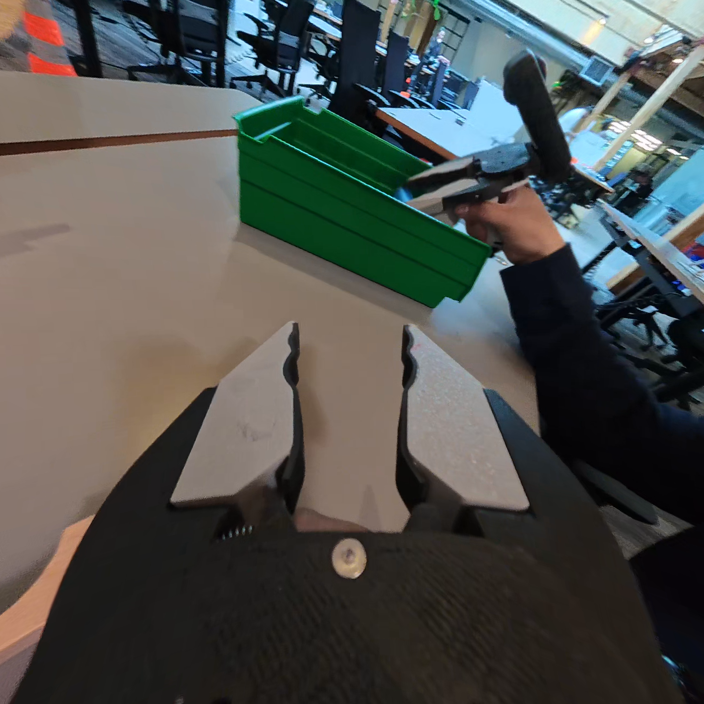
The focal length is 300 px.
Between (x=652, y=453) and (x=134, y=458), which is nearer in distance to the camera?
(x=134, y=458)

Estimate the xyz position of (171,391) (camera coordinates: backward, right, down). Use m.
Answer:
(-0.197, -0.120, 0.026)

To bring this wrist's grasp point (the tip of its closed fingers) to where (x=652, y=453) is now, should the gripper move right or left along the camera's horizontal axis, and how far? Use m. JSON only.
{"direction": "right", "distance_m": 0.336}

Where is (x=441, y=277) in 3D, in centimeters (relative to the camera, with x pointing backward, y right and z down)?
(-34.7, 10.5, -8.8)

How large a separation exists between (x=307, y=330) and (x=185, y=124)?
0.432 metres

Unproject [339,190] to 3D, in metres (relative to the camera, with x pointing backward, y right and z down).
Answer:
(-0.295, -0.013, -0.161)

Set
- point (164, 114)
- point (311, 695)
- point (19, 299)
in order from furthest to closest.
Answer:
point (164, 114) > point (19, 299) > point (311, 695)

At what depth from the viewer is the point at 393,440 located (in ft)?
0.782

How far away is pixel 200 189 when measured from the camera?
36.1cm

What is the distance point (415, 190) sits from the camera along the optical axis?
407mm

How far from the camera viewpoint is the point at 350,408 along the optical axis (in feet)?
0.793

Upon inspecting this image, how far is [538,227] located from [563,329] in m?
0.125

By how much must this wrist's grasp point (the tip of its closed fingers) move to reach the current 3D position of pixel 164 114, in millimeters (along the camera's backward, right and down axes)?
(-300, -287, -350)

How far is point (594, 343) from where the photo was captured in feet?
1.161

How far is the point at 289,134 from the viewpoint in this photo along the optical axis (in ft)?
1.363

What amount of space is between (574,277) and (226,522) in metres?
0.430

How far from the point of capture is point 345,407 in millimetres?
242

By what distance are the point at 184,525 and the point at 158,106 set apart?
640 millimetres

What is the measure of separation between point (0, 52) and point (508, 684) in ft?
11.541

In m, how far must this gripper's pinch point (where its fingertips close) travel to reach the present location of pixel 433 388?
0.070

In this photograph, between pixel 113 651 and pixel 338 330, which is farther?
pixel 338 330

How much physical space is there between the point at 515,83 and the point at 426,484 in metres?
0.365

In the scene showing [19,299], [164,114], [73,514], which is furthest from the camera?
[164,114]

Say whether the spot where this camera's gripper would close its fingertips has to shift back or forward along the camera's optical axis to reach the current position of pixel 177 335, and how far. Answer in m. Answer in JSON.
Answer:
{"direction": "forward", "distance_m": 0.072}

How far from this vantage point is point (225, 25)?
2.294 m

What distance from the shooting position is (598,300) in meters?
3.261

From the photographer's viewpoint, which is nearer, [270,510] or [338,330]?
[270,510]
